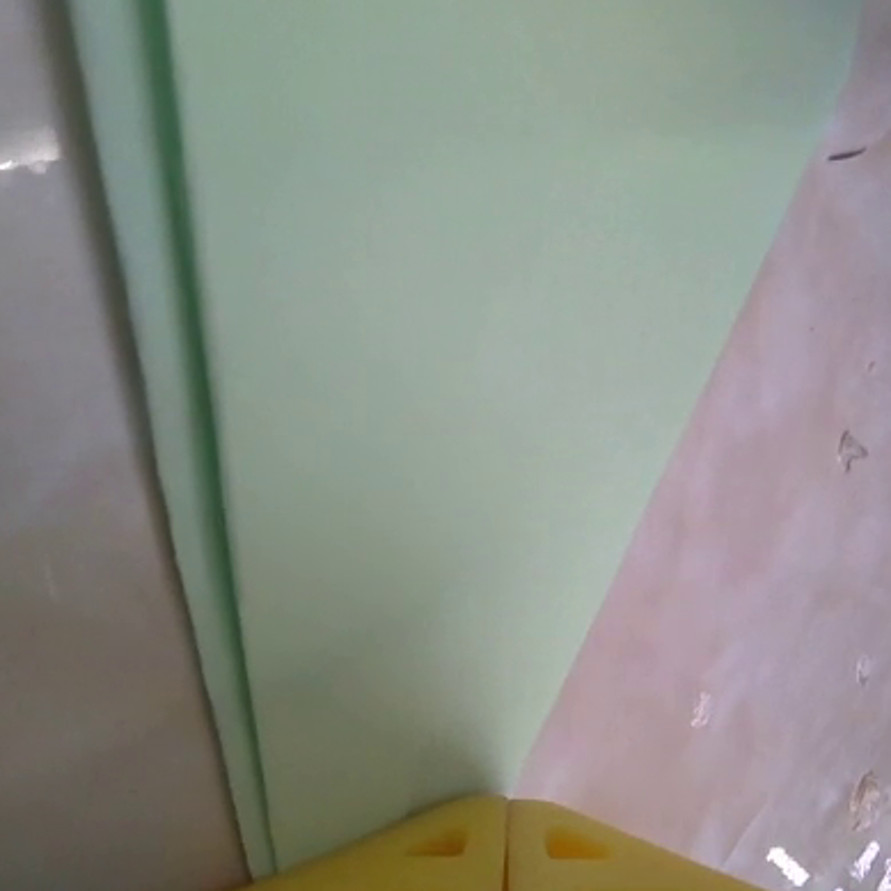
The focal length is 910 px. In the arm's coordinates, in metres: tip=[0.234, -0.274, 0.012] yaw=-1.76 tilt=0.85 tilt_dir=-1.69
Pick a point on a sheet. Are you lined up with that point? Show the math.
Sheet: pixel (470, 372)
Going straight down, the gripper lands at: (485, 832)
Offset right in the picture ≈ -0.001 m
Offset up in the picture ≈ 0.050 m
Picture right, in the arm's axes = (cos(yaw), sin(yaw)) = (cos(-1.76), sin(-1.76)) = (-0.188, -0.982)
Picture up, in the arm's axes = (-sin(yaw), cos(yaw)) = (0.982, -0.188)
Move = offset right × picture right + offset up × picture up = -0.001 × (-0.188, -0.982) + 0.050 × (0.982, -0.188) = (0.049, -0.008) m
New position = tip + move = (0.234, -0.274) + (0.049, -0.008) = (0.283, -0.282) m
Distance to move = √(0.049² + (-0.008)²) = 0.050 m
Lined up (within 0.02 m)? 0.050 ≥ 0.02, so no
